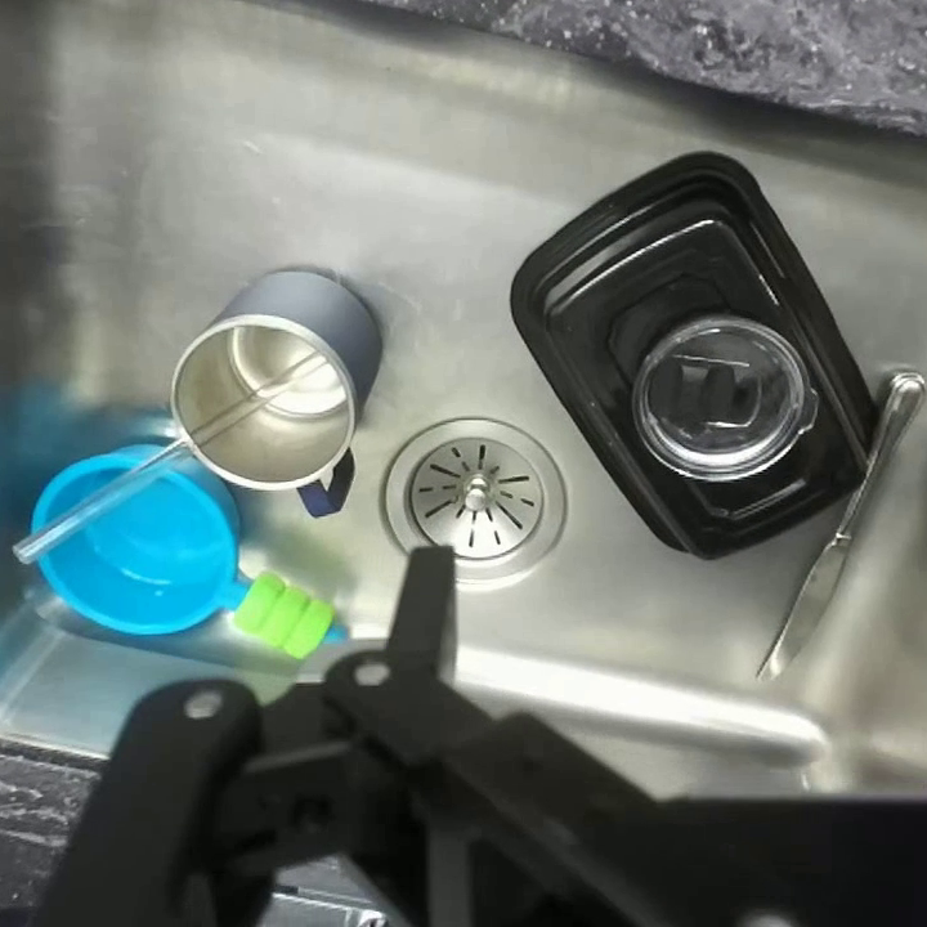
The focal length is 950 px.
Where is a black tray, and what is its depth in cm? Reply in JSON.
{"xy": [596, 291], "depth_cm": 49.2}
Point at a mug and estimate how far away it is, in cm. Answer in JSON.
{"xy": [336, 321], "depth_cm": 49.5}
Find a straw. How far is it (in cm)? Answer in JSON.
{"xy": [156, 464], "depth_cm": 54.5}
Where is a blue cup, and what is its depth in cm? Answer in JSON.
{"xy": [156, 565], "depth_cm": 59.7}
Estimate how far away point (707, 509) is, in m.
0.528
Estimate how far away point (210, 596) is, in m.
0.584
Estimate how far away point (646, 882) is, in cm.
7.3
